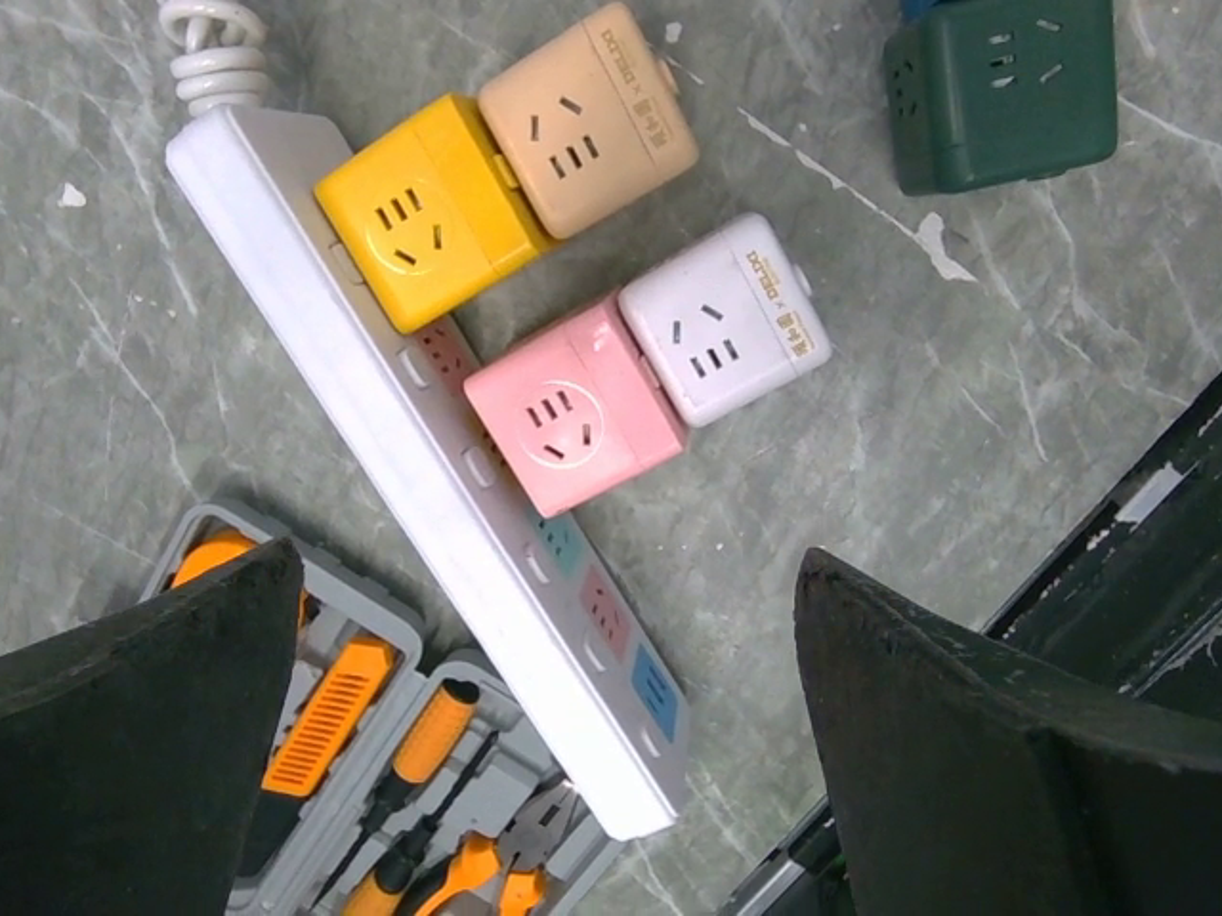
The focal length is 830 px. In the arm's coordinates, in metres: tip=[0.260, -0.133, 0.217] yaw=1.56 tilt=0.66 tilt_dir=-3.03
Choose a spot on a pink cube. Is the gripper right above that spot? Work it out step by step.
Pink cube: pixel (581, 420)
Where the gripper would land: (606, 419)
Error right in the image: about -0.008 m
Error up in the image: about -0.001 m
Image right, in the arm's axes = (cos(yaw), sin(yaw)) = (cos(1.56), sin(1.56)) = (0.011, 1.000)
Image up, in the arm's axes = (-sin(yaw), cos(yaw)) = (-1.000, 0.011)
Move = error right * image right + error up * image up = -0.008 * (0.011, 1.000) + (-0.001) * (-1.000, 0.011) = (0.001, -0.008) m
Target = tip + move = (0.260, -0.133) + (0.001, -0.008) = (0.261, -0.141) m
Distance to move = sqrt(0.001^2 + (-0.008)^2) = 0.008 m
Lined up (within 0.02 m)? 0.008 < 0.02, so yes
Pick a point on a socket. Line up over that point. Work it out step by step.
Socket: pixel (249, 153)
Where the gripper would land: (606, 419)
Error right in the image: about -0.113 m
Error up in the image: about 0.086 m
Image right, in the arm's axes = (cos(yaw), sin(yaw)) = (cos(1.56), sin(1.56)) = (0.011, 1.000)
Image up, in the arm's axes = (-sin(yaw), cos(yaw)) = (-1.000, 0.011)
Move = error right * image right + error up * image up = -0.113 * (0.011, 1.000) + 0.086 * (-1.000, 0.011) = (-0.087, -0.112) m
Target = tip + move = (0.260, -0.133) + (-0.087, -0.112) = (0.173, -0.245) m
Distance to move = sqrt((-0.087)^2 + (-0.112)^2) = 0.142 m
Lined up already (within 0.02 m)? 0.142 >= 0.02, so no
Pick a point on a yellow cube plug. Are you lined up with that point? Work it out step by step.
Yellow cube plug: pixel (424, 201)
Where the gripper would land: (606, 419)
Error right in the image: about -0.061 m
Error up in the image: about 0.072 m
Image right, in the arm's axes = (cos(yaw), sin(yaw)) = (cos(1.56), sin(1.56)) = (0.011, 1.000)
Image up, in the arm's axes = (-sin(yaw), cos(yaw)) = (-1.000, 0.011)
Move = error right * image right + error up * image up = -0.061 * (0.011, 1.000) + 0.072 * (-1.000, 0.011) = (-0.073, -0.060) m
Target = tip + move = (0.260, -0.133) + (-0.073, -0.060) = (0.187, -0.193) m
Distance to move = sqrt((-0.073)^2 + (-0.060)^2) = 0.094 m
Lined up (within 0.02 m)? 0.094 >= 0.02, so no
